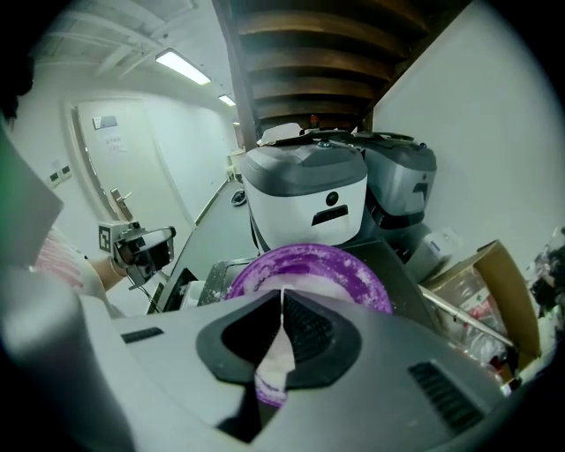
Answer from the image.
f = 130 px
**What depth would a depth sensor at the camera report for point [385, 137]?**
574mm.

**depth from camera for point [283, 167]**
376mm.

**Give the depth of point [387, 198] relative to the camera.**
654mm.

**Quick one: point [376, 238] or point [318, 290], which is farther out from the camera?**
Point [376, 238].

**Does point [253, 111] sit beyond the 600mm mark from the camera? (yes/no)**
Yes.

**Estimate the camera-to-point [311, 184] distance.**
391mm.

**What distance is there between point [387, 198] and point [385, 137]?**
361mm.

